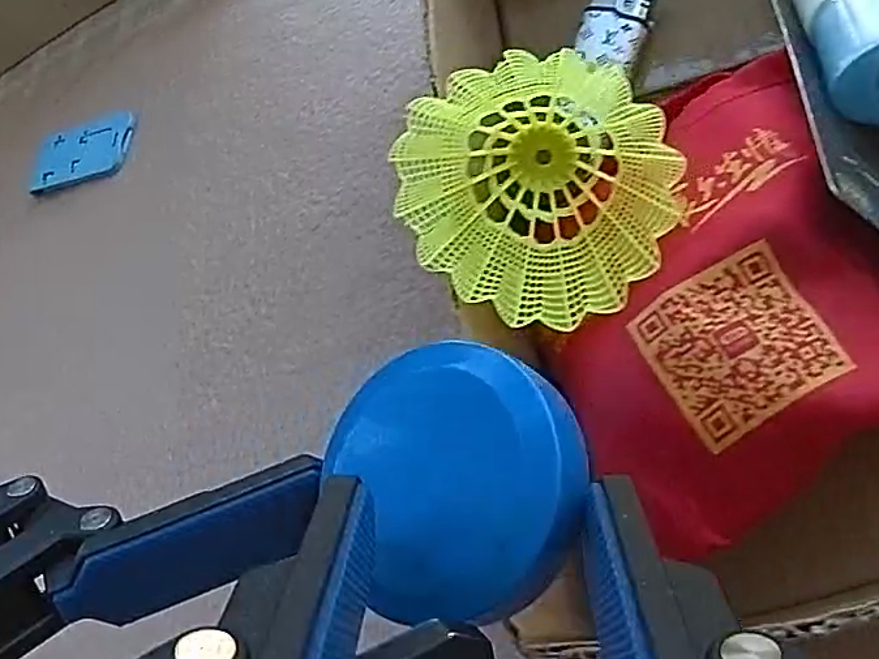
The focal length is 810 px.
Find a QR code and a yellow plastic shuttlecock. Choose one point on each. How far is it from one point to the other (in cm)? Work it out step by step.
QR code: at (746, 341), depth ≈ 15.7 cm
Yellow plastic shuttlecock: at (537, 191), depth ≈ 19.2 cm
Difference in the image plane ≈ 5.3 cm
Depth difference = 19.2 - 15.7 = 3.5 cm
Straight-line distance = sqrt(difference in the image plane^2 + depth difference^2) = sqrt(5.3^2 + 3.5^2) = 6.4 cm
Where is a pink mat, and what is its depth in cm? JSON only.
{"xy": [211, 171], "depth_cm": 34.5}
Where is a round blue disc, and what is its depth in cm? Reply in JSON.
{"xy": [459, 497], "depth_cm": 12.4}
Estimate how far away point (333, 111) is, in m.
0.33
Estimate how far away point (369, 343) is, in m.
0.27
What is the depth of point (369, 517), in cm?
11.3
